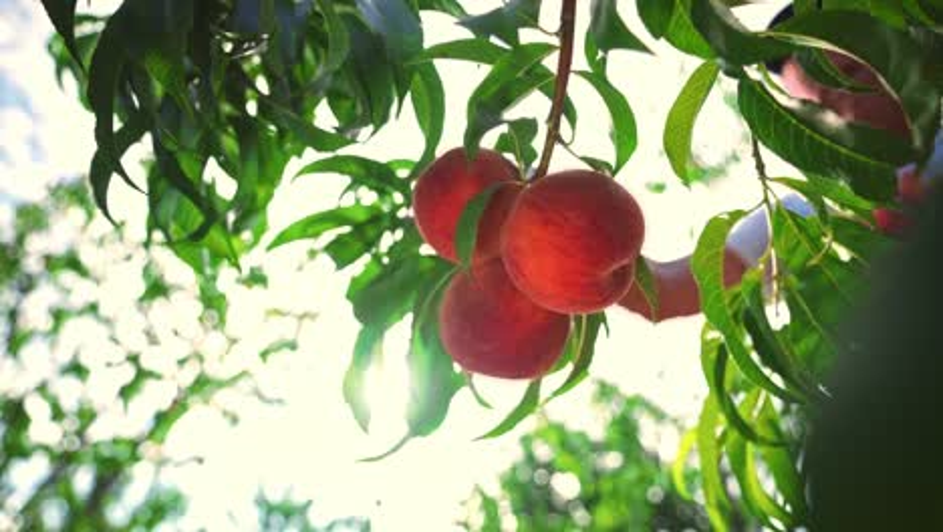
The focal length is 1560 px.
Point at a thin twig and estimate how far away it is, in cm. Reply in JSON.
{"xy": [768, 218], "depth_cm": 87.4}
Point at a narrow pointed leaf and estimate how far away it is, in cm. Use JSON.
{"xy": [688, 119], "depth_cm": 82.7}
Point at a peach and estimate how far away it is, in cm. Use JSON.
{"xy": [573, 240], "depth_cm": 82.1}
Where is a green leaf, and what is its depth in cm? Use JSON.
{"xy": [105, 107], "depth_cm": 79.3}
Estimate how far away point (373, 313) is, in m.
0.921
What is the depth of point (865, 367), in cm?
34.1
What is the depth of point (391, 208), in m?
1.035
